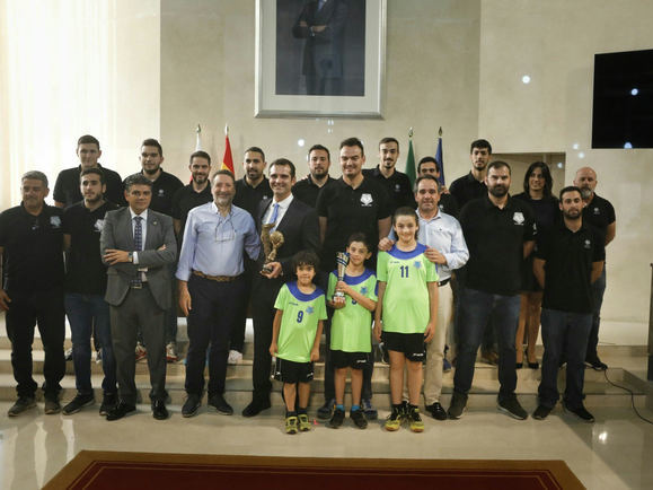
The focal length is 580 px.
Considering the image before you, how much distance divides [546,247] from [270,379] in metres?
2.13

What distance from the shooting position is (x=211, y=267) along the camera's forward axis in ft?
12.8

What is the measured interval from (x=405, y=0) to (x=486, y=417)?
15.5 feet

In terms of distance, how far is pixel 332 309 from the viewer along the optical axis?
12.8ft

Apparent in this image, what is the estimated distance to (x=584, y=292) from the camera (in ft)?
12.8

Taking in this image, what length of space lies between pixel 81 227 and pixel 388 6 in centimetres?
441

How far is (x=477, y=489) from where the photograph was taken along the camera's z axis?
298 centimetres

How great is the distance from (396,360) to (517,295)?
3.09ft

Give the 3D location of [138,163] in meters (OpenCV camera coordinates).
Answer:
(-2.16, -0.94, 6.69)

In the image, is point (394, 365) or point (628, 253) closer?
point (394, 365)

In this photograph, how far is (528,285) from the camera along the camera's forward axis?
4.36m

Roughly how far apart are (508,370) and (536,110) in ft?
11.9

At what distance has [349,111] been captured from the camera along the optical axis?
21.7ft

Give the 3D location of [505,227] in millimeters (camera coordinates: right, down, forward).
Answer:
(1205, -117, 3938)

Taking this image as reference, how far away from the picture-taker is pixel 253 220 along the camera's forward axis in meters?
4.02

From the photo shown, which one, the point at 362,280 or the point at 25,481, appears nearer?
the point at 25,481

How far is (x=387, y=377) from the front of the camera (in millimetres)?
4571

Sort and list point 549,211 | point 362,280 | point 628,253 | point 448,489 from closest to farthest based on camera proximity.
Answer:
point 448,489 < point 362,280 < point 549,211 < point 628,253

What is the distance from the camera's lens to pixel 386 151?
4575 mm

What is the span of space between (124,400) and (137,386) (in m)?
0.44

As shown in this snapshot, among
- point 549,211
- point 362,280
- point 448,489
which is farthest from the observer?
point 549,211

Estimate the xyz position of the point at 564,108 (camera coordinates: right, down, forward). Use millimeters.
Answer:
(2639, -1507, 6508)
